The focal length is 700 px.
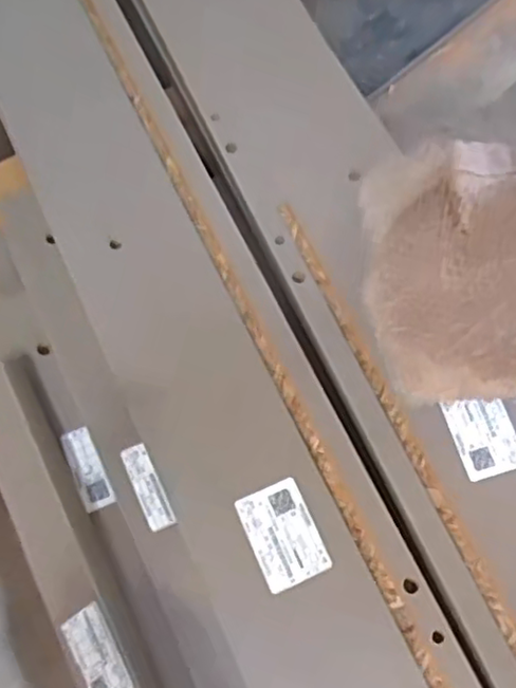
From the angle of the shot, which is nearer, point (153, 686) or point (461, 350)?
point (461, 350)

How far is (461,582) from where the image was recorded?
0.418 meters

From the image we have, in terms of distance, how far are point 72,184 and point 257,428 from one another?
230mm

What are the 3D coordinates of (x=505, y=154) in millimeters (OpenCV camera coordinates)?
(143, -109, 401)

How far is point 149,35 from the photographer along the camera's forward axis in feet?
1.903

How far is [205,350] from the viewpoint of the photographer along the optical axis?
47.5 centimetres

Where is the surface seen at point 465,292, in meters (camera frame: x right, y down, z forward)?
(0.116, -0.029, 0.387)

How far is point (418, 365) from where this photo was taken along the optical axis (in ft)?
1.324

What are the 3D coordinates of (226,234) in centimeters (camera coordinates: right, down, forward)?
(-2.2, -7.9, 51.2)

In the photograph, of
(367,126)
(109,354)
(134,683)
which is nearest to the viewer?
(134,683)

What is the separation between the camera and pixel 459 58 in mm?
1496

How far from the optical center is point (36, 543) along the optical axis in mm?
471

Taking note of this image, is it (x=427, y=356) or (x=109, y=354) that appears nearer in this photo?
(x=427, y=356)

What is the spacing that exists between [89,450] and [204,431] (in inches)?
3.87

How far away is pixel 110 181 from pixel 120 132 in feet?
0.138

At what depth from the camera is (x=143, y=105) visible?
0.553m

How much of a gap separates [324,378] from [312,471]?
6.4cm

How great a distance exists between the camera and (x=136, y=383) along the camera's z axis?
0.460m

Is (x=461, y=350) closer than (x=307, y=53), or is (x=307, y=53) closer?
(x=461, y=350)

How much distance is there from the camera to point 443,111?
1456mm

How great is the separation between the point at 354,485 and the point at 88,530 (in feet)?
0.583

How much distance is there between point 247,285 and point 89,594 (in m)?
0.229

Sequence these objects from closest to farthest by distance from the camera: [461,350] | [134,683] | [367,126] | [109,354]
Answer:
[461,350], [134,683], [109,354], [367,126]
